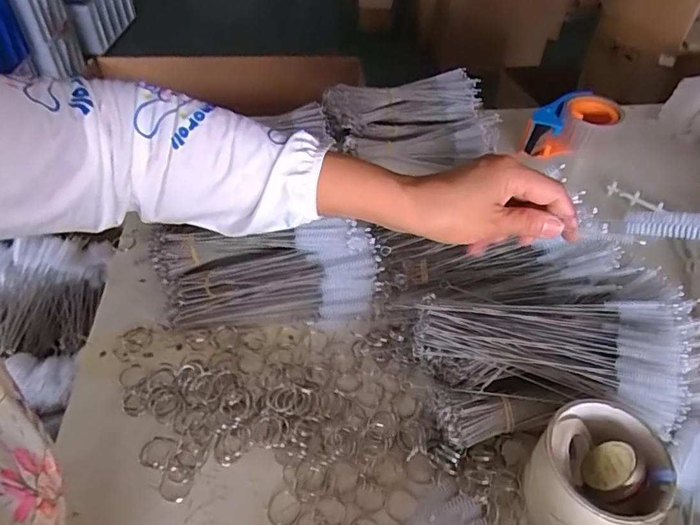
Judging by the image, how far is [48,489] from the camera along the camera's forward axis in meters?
0.260

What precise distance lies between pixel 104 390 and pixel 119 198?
0.188 m

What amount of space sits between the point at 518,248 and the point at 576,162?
36.2 cm

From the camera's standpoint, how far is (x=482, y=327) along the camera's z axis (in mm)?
414

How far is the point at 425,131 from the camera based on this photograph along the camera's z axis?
2.368 feet

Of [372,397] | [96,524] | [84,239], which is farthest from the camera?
[84,239]

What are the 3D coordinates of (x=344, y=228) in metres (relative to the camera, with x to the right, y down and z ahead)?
(-0.005, -0.034, 0.488)

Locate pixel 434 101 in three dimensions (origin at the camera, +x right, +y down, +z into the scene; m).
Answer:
(0.125, -0.237, 0.712)

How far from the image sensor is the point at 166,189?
1.132 ft

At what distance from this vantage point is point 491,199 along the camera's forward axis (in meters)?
0.333

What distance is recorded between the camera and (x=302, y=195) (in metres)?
0.341

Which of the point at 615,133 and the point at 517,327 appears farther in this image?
the point at 615,133

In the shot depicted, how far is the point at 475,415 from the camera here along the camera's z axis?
38.1cm

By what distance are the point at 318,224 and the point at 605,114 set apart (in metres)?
0.514

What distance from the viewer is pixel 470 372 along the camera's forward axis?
0.403m

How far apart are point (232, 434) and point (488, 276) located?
0.904 feet

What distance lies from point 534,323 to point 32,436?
1.153ft

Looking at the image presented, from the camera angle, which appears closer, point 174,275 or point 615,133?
point 174,275

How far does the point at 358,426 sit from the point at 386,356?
7.2 centimetres

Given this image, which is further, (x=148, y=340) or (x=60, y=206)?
(x=148, y=340)

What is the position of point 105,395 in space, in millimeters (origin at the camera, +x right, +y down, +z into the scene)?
(-210, 115, 435)

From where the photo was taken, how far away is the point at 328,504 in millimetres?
369

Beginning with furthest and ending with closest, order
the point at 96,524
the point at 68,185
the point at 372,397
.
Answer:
the point at 372,397 → the point at 96,524 → the point at 68,185
